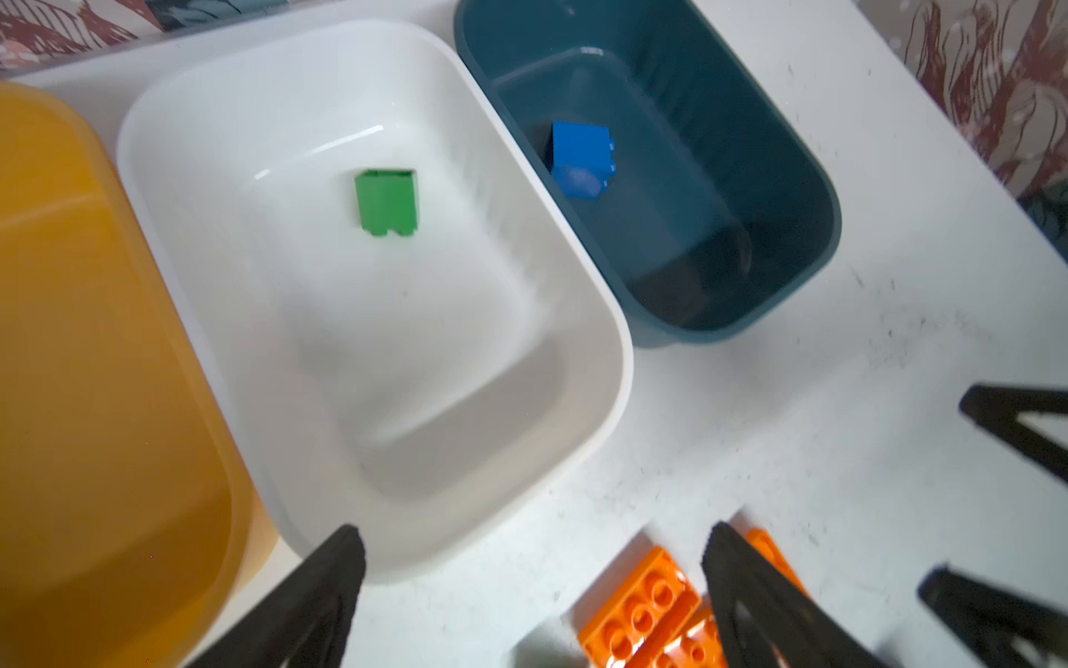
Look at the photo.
<question>Would sliding the orange lego near [639, 620] leftward in the image start closing the horizontal gap to the green brick near [384, 186]?</question>
<answer>yes</answer>
<question>If the picture were mirrored top-to-bottom, would the orange lego near [639, 620] then sit nearer the bottom edge than the green brick near [384, 186]?</question>
<answer>no</answer>
<question>If this photo were printed across a two-page spread, which page would the yellow tub near [135, 525] be on, right or left?</question>
<answer>left</answer>
